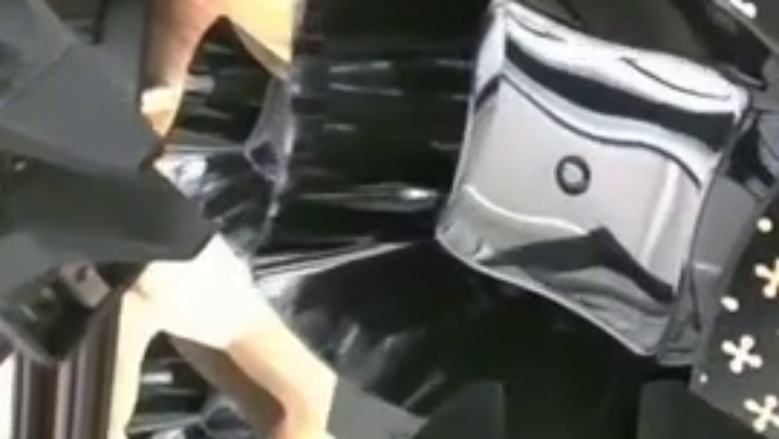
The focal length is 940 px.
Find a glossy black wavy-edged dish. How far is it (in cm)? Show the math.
Location: (564, 67)
Edge pixels: (299, 25), (713, 315)
Apparent size = √((713 - 299)² + (315 - 25)²) = 505 px
Real size ≈ 9.4 cm
Depth = focal length × real size / apparent size = 940 × 9.4 / 505 = 17.5 cm
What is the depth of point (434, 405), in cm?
16.5
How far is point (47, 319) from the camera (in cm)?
30.0
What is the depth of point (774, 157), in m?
0.15
